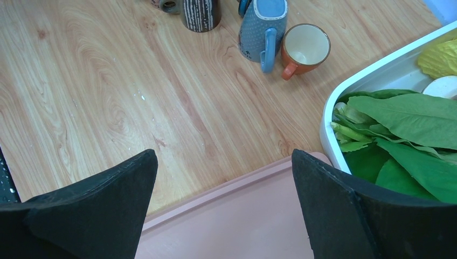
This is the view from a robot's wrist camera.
I need to know whether the orange mug at [305, 48] is less than 5 inches from the hand's fingertips. Return a boolean.
False
From the tips of the fingers, how far is it to the pink tray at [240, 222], in inches? Digits only.
7.5
